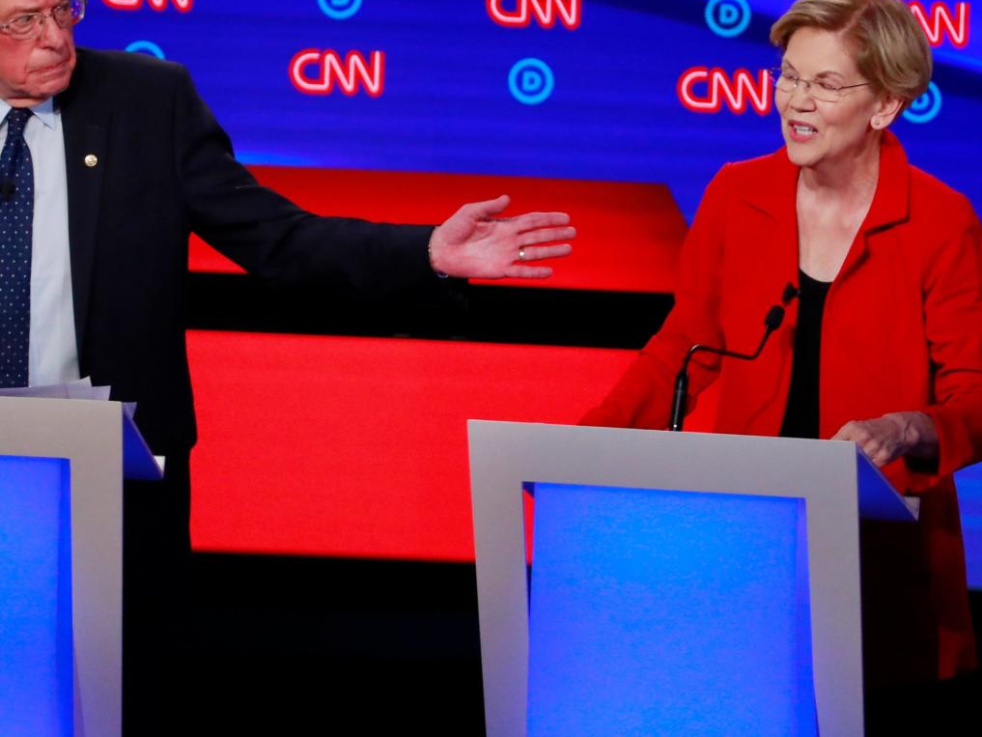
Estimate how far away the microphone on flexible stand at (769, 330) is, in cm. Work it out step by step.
Edge pixels: (669, 413), (799, 289)
Physical span ≈ 22.6 cm
Span in pixels = √((799 − 669)² + (413 − 289)²) = 180 px
Focal length ≈ 9160 px
Distance = focal length × physical span / span in pixels = 9160 × 22.6 / 180 = 1150.1 cm
